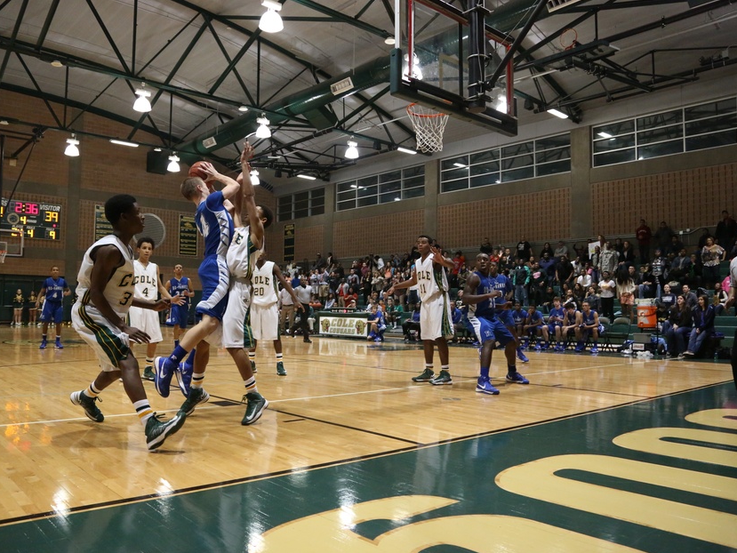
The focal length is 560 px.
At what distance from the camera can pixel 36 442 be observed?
371 centimetres

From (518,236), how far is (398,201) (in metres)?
6.24

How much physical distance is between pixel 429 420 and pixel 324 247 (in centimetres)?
2415

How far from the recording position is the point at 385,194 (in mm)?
26229

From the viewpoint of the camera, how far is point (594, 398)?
239 inches

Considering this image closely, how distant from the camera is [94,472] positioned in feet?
9.98

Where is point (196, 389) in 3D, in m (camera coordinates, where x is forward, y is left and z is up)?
(4.37, 1.35, -0.89)

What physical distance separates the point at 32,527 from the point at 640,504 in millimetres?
2700

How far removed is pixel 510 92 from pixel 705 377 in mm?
5035

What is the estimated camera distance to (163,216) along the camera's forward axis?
88.8 ft

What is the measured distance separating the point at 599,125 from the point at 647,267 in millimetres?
5829

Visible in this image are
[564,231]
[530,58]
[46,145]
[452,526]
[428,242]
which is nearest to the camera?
[452,526]

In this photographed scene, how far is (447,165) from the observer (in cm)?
2389

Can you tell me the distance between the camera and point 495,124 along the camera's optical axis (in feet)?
26.4

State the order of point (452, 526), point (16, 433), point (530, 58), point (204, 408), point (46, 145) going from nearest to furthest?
point (452, 526) → point (16, 433) → point (204, 408) → point (530, 58) → point (46, 145)

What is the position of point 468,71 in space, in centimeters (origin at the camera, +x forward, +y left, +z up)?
(768, -134, 276)

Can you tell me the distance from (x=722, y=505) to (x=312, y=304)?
15419 mm

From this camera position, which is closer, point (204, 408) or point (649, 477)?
point (649, 477)

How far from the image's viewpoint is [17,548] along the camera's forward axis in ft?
6.67

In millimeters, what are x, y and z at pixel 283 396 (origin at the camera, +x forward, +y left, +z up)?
(6027, 923, -1289)

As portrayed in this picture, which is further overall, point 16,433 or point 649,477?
point 16,433

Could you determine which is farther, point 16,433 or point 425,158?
point 425,158

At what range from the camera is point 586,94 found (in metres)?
18.8
